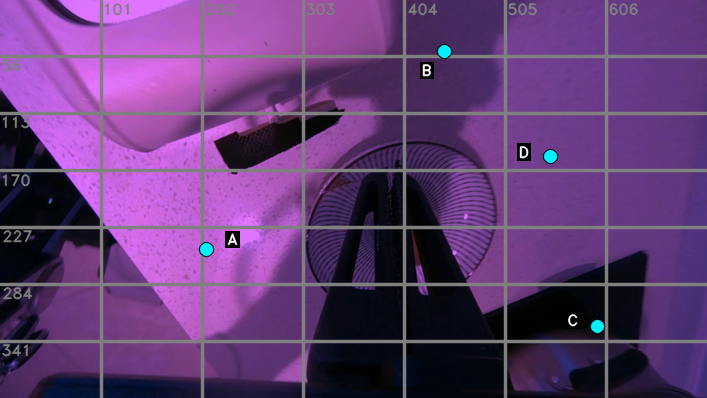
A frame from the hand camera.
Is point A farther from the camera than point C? no
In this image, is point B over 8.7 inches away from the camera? yes
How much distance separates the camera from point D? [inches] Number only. 13.9
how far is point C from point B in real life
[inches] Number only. 16.3
